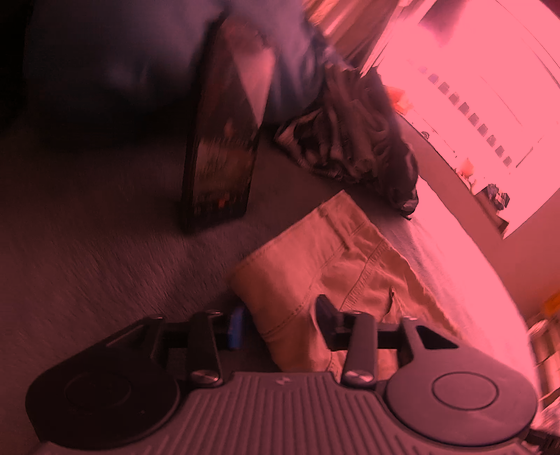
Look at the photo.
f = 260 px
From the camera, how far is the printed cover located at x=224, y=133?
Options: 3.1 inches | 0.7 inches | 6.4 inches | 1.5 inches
6.4 inches

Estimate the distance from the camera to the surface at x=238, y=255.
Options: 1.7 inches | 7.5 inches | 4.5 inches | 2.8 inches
7.5 inches

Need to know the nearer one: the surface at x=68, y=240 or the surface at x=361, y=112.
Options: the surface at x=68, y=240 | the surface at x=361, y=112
the surface at x=68, y=240

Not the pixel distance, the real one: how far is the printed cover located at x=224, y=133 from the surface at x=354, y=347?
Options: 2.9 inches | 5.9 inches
5.9 inches

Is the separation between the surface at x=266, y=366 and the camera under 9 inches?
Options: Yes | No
Yes

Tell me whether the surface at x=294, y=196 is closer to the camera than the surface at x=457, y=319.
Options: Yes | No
Yes

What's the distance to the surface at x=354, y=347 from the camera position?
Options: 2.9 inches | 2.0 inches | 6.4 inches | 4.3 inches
2.9 inches

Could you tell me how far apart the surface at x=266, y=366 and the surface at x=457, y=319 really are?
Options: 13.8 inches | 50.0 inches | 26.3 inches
13.8 inches

